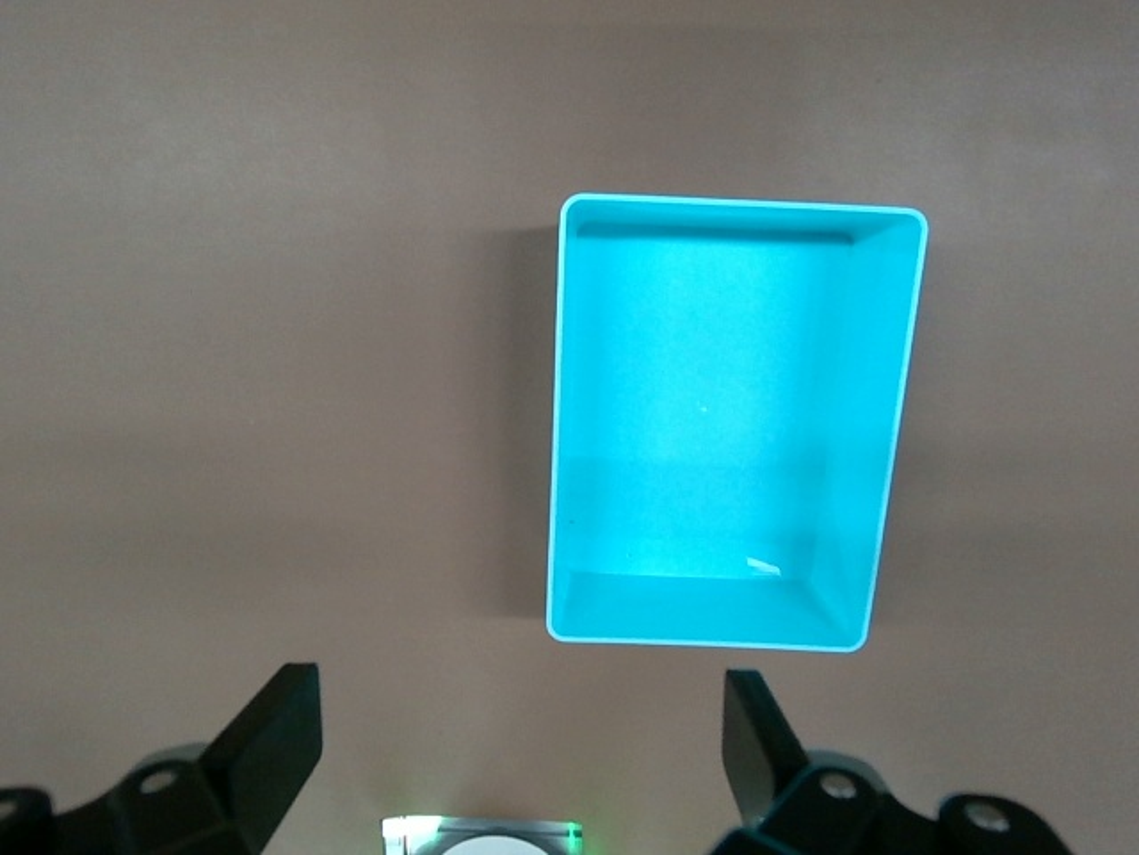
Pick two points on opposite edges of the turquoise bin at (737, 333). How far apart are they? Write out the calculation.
Real size ~ 26.7 cm
Opposite edges: (554, 416), (897, 430)
Size in the image = sqrt((897 - 554)**2 + (430 - 416)**2) = 343 px
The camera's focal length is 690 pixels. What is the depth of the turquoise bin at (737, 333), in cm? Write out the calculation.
Depth = focal length * real size / size in the image = 690 * 26.7 / 343 = 53.7 cm
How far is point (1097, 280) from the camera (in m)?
0.562
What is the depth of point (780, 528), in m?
0.607
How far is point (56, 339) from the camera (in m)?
0.581
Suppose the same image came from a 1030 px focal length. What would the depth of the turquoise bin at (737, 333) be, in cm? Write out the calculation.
Depth = focal length * real size / size in the image = 1030 * 26.7 / 343 = 80.2 cm
